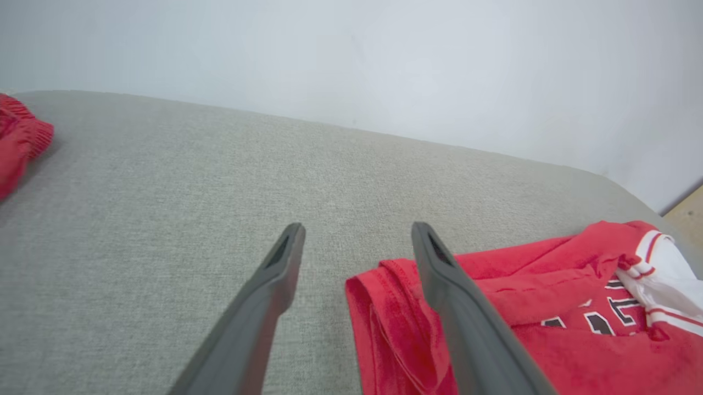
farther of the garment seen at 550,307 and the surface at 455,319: The garment seen at 550,307
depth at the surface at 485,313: 6.3 centimetres
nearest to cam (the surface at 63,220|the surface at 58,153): The surface at 63,220
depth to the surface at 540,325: 18.2 centimetres
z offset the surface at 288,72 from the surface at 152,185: 31.1 centimetres
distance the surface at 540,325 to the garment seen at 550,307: 1.6 centimetres
